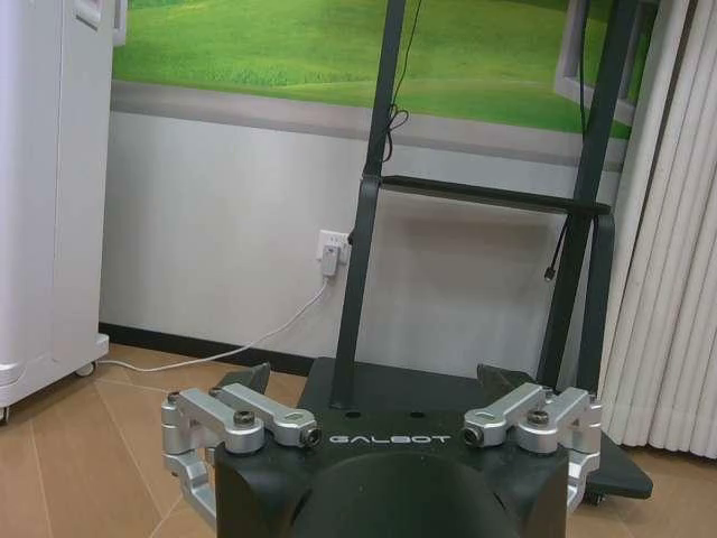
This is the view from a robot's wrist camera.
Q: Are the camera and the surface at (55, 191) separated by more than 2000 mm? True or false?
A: false
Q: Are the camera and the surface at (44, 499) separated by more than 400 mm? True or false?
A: true
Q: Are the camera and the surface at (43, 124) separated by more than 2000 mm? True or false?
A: false
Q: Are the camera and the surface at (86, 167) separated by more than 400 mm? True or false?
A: true
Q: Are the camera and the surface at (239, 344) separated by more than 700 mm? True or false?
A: true
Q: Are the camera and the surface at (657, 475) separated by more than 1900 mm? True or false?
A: false
